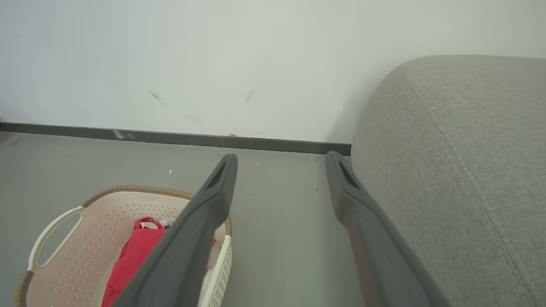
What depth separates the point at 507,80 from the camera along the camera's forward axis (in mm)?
255

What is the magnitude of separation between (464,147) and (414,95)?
0.112 meters

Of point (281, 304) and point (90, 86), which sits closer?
point (281, 304)

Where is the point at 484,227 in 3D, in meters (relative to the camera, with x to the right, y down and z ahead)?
(0.168, 0.059, 0.175)

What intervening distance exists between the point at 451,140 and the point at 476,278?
0.128 meters

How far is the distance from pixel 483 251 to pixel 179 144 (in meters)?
0.733

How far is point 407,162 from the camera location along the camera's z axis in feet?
0.889

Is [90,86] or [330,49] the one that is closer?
[330,49]

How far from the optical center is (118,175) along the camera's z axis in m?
0.646

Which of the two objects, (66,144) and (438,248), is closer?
(438,248)

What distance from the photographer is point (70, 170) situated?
2.176ft

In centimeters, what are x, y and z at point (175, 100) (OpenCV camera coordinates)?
(-26.5, -14.4, 59.9)

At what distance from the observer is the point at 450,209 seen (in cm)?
20.3

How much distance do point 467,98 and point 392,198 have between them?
0.469 ft

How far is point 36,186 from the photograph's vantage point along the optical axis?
62.1 cm

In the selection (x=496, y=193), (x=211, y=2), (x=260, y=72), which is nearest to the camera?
(x=496, y=193)

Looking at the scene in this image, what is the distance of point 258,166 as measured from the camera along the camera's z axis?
65.7 cm

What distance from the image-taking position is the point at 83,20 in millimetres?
460

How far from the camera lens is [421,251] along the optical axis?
0.728 ft

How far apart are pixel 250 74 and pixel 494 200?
462mm

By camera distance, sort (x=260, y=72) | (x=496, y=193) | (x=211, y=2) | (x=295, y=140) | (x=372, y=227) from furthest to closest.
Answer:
(x=295, y=140) > (x=260, y=72) > (x=211, y=2) > (x=496, y=193) > (x=372, y=227)

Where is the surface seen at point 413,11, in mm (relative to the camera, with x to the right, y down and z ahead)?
(240, -243, 375)

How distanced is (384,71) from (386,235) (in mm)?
483
